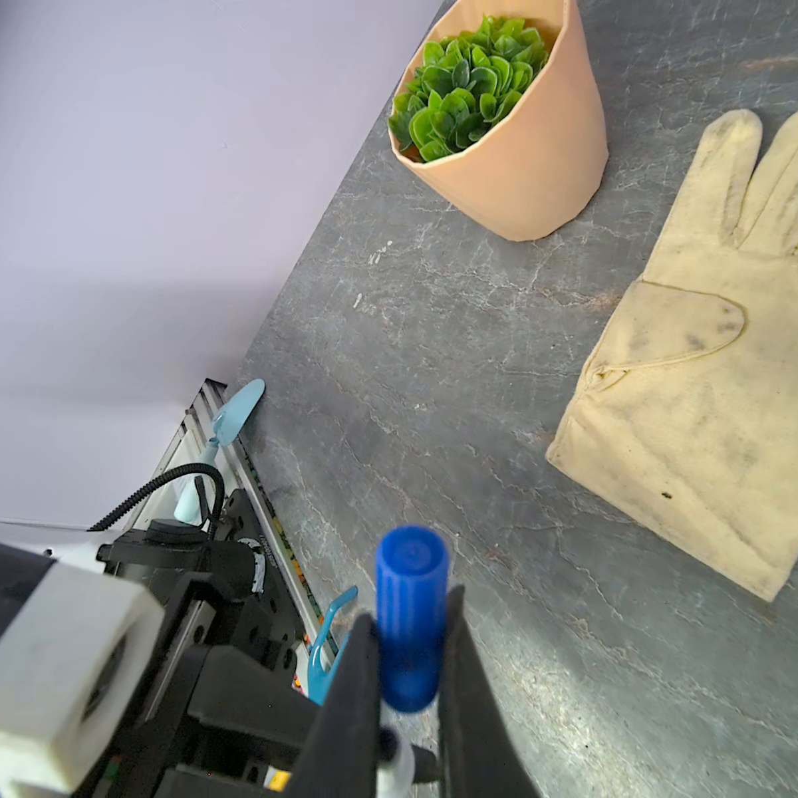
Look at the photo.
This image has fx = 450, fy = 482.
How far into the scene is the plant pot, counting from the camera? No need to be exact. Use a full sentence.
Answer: The depth of the plant pot is 30 cm.
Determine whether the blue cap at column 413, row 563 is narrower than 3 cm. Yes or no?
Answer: Yes.
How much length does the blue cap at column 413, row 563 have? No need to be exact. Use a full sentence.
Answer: The object referred to as the blue cap at column 413, row 563 is roughly 3 cm long.
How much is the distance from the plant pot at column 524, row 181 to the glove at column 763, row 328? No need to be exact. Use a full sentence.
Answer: The Euclidean distance from the plant pot at column 524, row 181 to the glove at column 763, row 328 measures 16 cm.
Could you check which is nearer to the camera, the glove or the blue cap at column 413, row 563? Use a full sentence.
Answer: Between the glove and the blue cap at column 413, row 563, the one more in the foreground is the blue cap.
